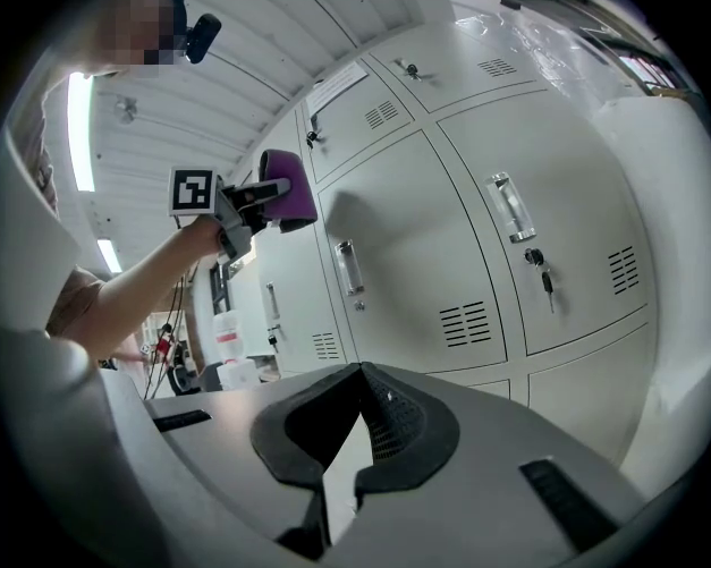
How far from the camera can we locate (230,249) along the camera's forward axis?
23.5 centimetres

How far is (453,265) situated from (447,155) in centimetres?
18.5

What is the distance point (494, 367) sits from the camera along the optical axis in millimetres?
199

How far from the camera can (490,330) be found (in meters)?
0.205

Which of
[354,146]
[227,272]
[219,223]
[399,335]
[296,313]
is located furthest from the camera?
[227,272]

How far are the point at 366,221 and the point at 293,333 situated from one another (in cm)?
33.8

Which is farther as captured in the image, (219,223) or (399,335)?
(399,335)

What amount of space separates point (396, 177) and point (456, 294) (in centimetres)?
22.4

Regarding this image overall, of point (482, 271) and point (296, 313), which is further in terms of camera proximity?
point (296, 313)

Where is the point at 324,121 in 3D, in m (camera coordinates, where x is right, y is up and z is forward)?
(-0.086, 0.447, 0.362)

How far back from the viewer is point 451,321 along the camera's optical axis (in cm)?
23.6

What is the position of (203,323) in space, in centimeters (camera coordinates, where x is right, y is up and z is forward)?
(-325.1, -86.6, 293.8)

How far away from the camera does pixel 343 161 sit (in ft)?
1.089

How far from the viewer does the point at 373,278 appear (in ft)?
0.999

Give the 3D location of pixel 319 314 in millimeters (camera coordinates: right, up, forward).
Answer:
(-82, -69, 380)

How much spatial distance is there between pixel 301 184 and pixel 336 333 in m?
0.303

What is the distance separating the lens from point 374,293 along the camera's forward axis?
30.5 cm

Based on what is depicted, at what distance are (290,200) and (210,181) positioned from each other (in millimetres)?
136

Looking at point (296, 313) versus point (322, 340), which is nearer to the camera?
point (322, 340)

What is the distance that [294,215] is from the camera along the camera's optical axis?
0.291 meters

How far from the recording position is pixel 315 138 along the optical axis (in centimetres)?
37.8

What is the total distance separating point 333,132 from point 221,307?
12.241 feet

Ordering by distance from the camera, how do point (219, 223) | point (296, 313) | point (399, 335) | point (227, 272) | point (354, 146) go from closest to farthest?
point (219, 223), point (399, 335), point (354, 146), point (296, 313), point (227, 272)
